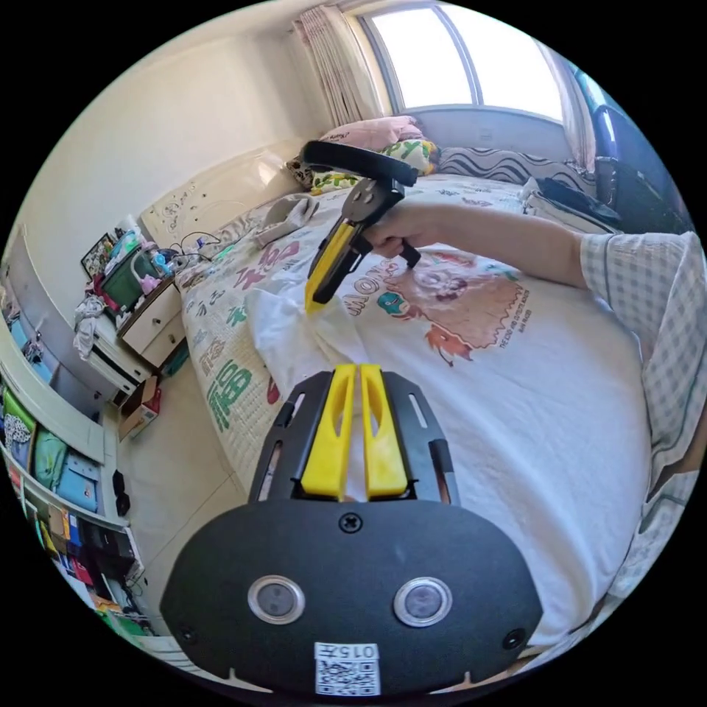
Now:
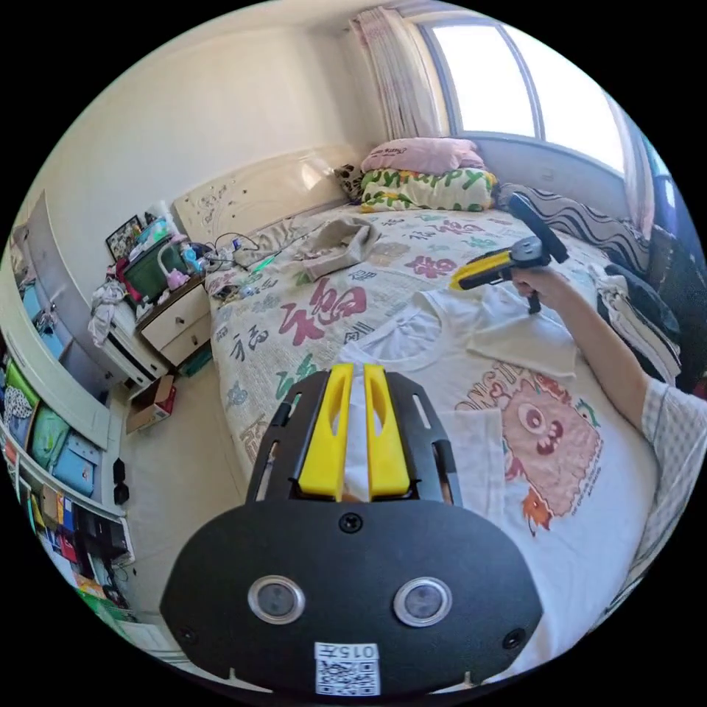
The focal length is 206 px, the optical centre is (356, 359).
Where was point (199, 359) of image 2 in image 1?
[178, 357]
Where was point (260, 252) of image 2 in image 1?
[221, 244]
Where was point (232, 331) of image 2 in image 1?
[198, 300]
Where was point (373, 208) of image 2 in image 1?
[322, 190]
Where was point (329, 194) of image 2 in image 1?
[284, 186]
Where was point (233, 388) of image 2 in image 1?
[197, 334]
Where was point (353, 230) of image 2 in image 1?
[294, 204]
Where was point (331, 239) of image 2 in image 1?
[277, 216]
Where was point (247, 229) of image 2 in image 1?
[210, 229]
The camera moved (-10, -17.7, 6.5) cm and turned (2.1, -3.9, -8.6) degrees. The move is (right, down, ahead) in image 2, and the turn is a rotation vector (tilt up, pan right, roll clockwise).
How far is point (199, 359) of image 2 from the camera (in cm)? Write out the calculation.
Match in image 1: (178, 357)
Lens distortion: too large to triangulate
Depth by eye ≈ 128.9 cm
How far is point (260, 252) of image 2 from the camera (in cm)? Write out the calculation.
Match in image 1: (221, 244)
Lens distortion: too large to triangulate
Depth by eye ≈ 101.4 cm
